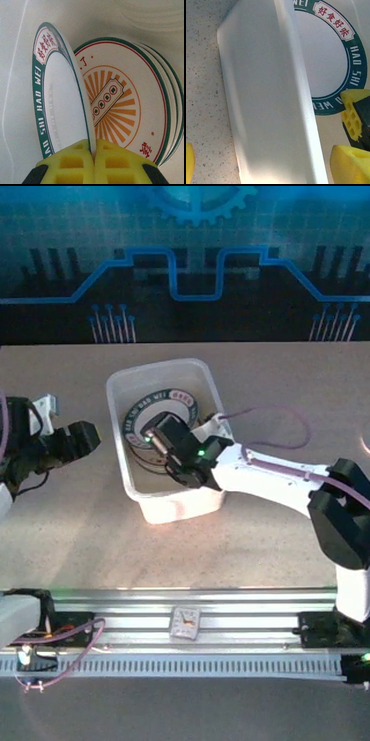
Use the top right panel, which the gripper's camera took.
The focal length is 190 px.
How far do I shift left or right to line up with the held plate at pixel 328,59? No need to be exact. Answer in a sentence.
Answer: The lateral move that lines the hand up with the held plate at pixel 328,59 is 96 millimeters to the right.
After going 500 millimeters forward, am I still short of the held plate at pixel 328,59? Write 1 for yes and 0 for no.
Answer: 0
